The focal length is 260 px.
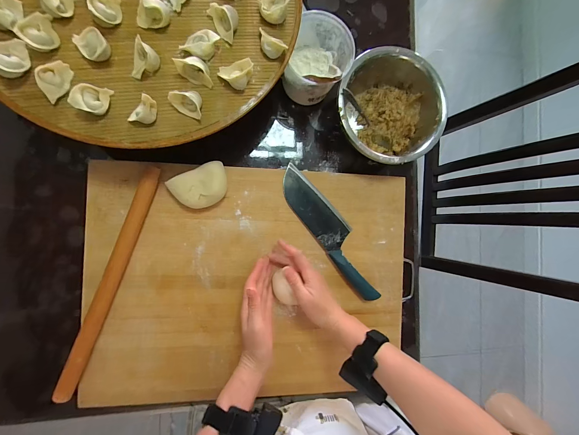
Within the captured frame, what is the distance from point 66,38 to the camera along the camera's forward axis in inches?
13.43

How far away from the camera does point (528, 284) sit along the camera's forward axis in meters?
0.57

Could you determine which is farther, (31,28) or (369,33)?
(369,33)

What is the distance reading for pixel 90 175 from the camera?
436 millimetres

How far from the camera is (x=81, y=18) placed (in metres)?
0.35

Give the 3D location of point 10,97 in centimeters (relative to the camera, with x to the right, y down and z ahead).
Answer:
(-35.1, -15.1, 33.2)

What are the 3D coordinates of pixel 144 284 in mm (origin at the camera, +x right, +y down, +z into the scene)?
(-243, 112, 441)

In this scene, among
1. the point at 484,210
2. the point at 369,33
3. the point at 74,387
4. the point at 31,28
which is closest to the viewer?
the point at 31,28

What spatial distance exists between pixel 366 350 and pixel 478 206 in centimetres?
57.0

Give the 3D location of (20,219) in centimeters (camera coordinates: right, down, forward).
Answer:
(-44.8, 0.3, 44.0)

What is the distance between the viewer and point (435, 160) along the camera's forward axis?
789mm

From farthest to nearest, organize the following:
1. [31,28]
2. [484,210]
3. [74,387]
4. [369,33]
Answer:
[484,210]
[369,33]
[74,387]
[31,28]

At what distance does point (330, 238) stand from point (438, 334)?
5.042 feet

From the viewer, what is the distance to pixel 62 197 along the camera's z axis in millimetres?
449

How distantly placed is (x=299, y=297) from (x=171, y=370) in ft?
0.86

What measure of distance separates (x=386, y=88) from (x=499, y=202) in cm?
42.2

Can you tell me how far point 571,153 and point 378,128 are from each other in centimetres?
35.7

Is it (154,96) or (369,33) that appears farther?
(369,33)

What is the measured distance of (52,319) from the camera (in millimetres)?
450

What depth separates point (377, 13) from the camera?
54.1 cm

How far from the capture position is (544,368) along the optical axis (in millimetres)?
1459

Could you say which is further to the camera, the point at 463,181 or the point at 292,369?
the point at 463,181

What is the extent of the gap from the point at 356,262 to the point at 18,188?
23.71 inches
